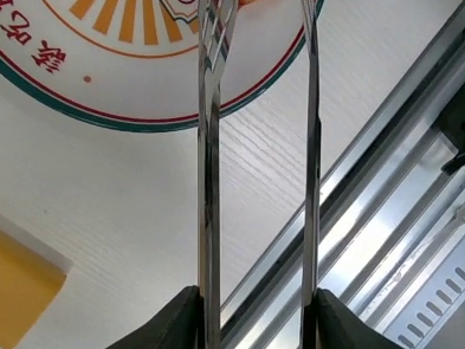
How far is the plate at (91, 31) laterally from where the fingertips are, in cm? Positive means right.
-9.2
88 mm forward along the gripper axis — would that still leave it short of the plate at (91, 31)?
Yep.
